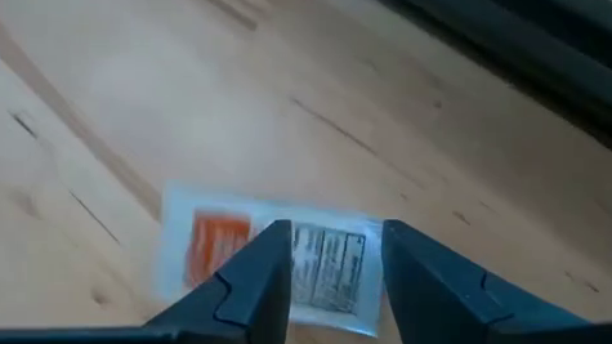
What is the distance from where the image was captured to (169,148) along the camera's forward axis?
0.138 m

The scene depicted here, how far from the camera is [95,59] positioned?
0.151 metres

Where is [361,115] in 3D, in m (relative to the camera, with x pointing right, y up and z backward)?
(0.016, 0.016, -0.120)

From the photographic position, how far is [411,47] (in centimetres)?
11.8

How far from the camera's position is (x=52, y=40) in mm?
158

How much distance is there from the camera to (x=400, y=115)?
0.382 ft

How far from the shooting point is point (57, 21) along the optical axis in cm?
15.8

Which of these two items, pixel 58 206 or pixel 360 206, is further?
pixel 58 206

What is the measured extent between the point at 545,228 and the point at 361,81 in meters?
0.061

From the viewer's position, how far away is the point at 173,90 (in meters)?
0.139

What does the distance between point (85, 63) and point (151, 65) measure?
29 mm

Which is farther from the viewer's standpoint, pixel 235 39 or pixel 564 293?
pixel 235 39

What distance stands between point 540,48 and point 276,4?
0.077 metres

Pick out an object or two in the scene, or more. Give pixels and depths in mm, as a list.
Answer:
- single packet [327,269]: 116 mm

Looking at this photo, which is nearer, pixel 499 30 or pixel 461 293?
pixel 461 293

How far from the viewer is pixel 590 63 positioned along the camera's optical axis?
0.094m

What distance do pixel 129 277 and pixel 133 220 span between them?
0.061 ft

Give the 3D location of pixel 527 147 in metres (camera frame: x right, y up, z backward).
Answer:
(0.056, 0.006, -0.106)
